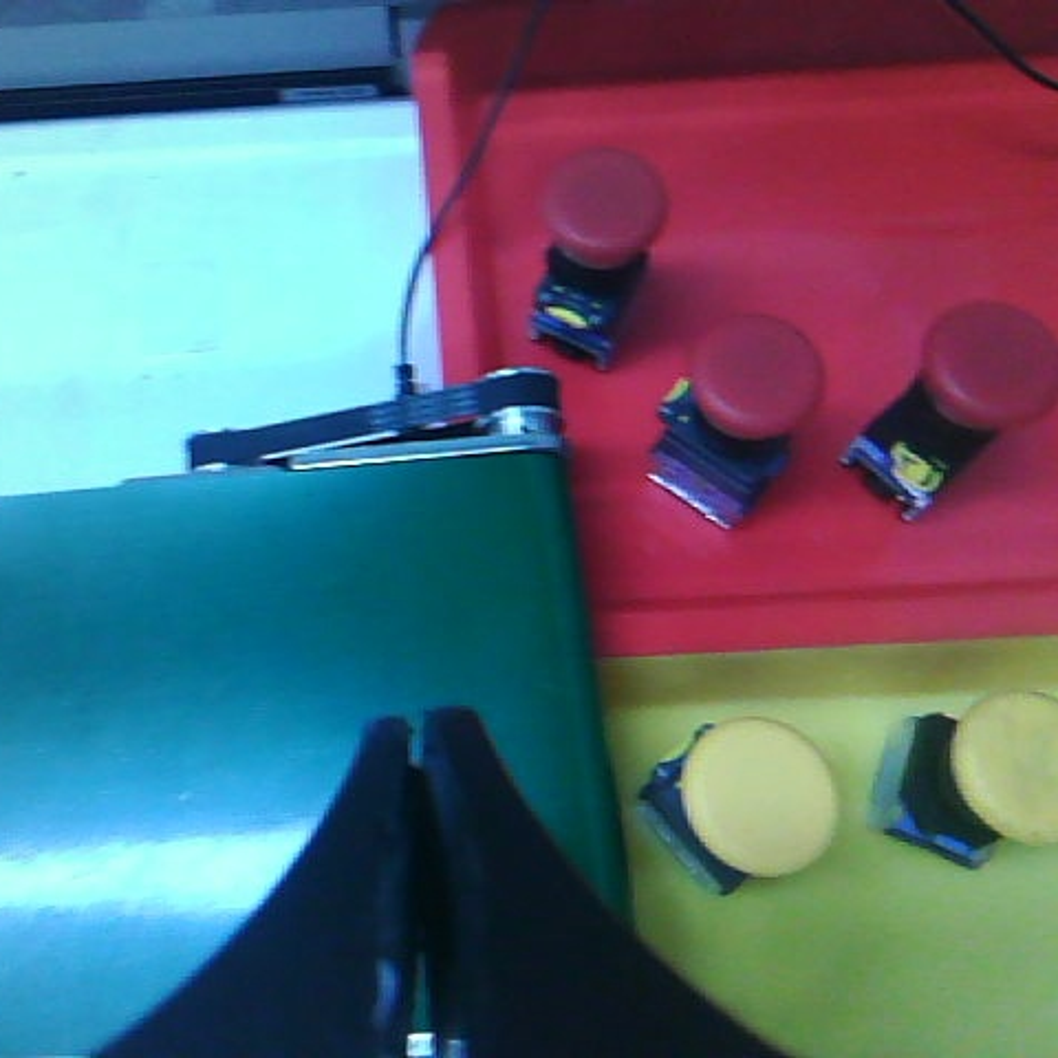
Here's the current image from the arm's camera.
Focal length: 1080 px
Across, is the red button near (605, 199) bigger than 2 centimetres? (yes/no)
yes
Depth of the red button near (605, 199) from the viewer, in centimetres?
32.9 centimetres
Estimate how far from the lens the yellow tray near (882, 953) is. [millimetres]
324 millimetres
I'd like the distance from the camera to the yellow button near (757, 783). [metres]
0.268 metres
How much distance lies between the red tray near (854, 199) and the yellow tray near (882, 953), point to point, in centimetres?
26.6 centimetres
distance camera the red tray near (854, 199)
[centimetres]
41.6 centimetres
